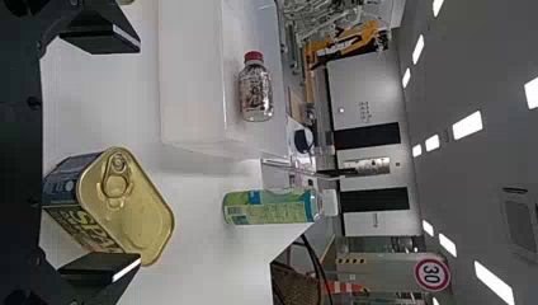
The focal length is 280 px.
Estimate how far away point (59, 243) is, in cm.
20.7
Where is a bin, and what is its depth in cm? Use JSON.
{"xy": [190, 76], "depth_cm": 33.3}
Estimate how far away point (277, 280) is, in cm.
140.3
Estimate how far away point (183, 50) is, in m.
0.340
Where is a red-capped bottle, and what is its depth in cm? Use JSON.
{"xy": [255, 89], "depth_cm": 50.9}
